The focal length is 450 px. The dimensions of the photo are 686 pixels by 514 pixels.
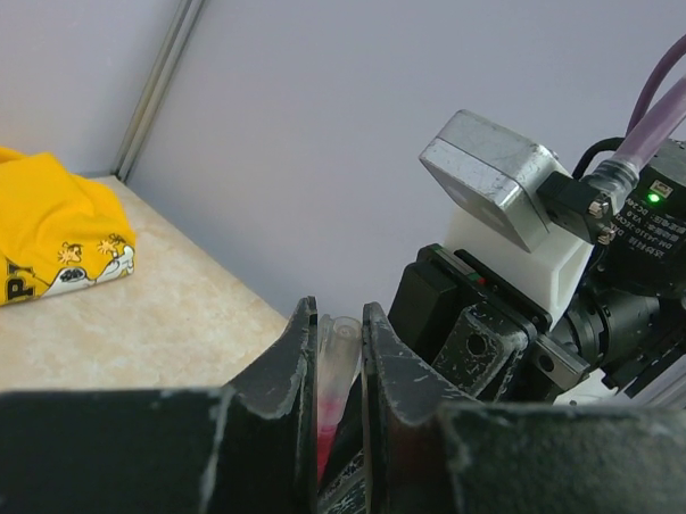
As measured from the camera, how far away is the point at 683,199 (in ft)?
0.55

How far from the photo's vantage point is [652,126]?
12.9cm

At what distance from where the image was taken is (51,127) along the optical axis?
723 mm

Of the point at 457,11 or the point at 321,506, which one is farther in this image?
the point at 457,11

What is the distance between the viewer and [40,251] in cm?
54.7

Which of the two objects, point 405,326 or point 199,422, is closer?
point 199,422

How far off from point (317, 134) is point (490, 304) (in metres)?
0.66

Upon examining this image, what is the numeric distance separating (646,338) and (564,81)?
535 millimetres

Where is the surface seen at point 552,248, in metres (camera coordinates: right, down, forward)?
(0.070, -0.003, 0.149)

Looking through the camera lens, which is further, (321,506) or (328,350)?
(321,506)

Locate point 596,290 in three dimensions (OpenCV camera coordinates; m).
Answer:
(0.116, 0.015, 0.202)

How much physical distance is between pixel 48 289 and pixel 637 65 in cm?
82.0

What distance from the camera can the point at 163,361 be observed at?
1.903 ft

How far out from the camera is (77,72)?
2.287 feet

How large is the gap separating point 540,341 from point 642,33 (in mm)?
638

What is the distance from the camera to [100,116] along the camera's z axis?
79.1 centimetres

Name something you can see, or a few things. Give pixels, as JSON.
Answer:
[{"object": "clear pen cap", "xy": [340, 348]}]

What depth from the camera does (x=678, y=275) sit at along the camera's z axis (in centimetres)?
17.8
